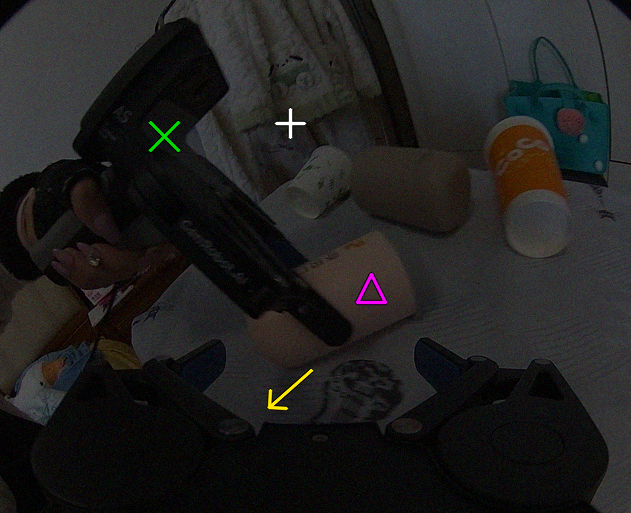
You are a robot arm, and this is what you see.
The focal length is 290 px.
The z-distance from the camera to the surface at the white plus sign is 702 mm.
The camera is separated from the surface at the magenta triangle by 166 mm.
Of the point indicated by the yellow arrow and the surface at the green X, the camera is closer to the surface at the green X.
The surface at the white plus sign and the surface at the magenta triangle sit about 681 mm from each other.
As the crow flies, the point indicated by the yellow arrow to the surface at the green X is 176 mm.
